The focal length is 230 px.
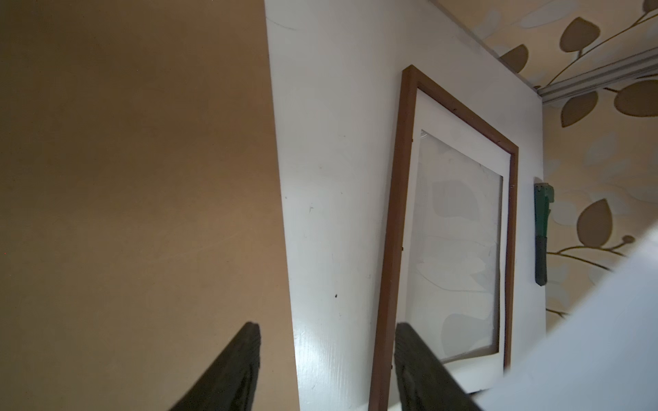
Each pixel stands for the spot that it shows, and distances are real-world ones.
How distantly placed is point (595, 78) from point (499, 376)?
0.671m

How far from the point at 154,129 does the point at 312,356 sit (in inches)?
9.00

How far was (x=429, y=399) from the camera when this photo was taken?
0.207 feet

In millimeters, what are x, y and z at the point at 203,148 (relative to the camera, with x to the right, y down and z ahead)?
(-99, -42, 182)

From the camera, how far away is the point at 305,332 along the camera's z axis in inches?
8.79

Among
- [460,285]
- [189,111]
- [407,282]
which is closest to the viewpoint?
[189,111]

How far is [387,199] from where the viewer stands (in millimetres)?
290

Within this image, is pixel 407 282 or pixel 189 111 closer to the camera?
pixel 189 111

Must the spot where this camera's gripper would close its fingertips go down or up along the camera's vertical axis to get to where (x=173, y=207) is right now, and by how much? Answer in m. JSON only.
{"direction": "up", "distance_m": 0.050}

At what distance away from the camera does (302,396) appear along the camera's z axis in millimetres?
219

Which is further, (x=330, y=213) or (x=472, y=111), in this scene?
(x=472, y=111)

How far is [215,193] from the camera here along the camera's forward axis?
18.5 cm

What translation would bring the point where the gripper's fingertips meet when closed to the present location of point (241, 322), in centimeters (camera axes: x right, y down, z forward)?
(-7.2, 4.1, 9.8)

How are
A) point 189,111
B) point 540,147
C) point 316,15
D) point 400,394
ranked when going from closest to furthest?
point 400,394 < point 189,111 < point 316,15 < point 540,147

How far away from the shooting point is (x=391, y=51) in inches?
11.91

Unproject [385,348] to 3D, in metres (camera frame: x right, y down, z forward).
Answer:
(0.066, 0.155, 0.265)

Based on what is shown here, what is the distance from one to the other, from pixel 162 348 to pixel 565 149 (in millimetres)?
896

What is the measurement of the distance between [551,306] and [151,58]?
0.913 meters

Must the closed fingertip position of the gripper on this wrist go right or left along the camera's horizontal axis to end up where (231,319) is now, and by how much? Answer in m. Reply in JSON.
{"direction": "left", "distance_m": 0.079}

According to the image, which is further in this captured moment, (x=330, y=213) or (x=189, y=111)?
(x=330, y=213)

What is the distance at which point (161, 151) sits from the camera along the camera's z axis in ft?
0.549

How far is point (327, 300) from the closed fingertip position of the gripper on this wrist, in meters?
0.150

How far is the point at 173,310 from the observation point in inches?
6.60

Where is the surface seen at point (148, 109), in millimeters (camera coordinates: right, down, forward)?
(-129, -64, 164)

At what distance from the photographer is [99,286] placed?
0.484 ft

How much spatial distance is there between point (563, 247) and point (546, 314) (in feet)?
0.568

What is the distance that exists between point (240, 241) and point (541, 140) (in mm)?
752
